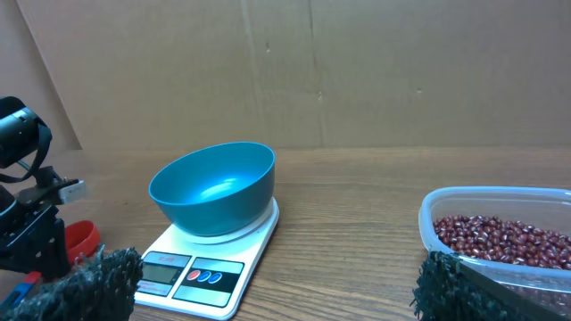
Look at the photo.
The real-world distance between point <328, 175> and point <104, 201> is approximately 44.7 cm.
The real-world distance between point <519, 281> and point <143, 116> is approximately 82.9 cm.
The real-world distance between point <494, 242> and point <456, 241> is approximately 3.2 cm.
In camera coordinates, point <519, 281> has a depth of 21.0 cm.
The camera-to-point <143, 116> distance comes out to 79.0 cm.
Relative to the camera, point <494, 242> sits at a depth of 26.8 cm.
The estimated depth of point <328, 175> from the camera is 53.3 cm.
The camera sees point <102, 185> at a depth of 65.9 cm.
